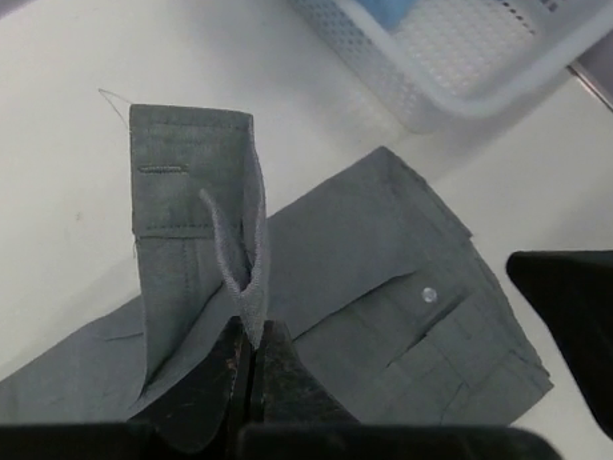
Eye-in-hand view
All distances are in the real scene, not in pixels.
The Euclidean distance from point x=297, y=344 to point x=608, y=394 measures 24.7 cm.
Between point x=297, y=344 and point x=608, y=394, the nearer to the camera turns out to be point x=608, y=394.
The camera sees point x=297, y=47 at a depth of 49.0 cm.
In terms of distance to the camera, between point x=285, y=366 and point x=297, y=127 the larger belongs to point x=297, y=127.
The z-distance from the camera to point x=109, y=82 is 44.8 cm.
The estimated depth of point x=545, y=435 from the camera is 40.8 cm.
